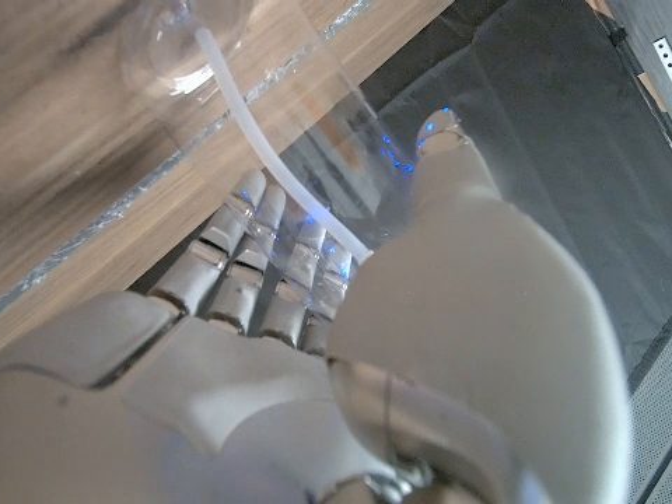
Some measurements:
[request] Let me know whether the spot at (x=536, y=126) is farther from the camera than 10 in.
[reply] Yes
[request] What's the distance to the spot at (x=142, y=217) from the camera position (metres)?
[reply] 0.23 m
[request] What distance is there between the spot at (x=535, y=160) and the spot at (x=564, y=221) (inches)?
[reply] 5 in
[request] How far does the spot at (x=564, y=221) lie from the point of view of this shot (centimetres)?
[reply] 72 cm
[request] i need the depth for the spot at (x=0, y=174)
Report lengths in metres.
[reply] 0.10 m
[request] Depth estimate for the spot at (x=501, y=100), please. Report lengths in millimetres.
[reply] 664 mm
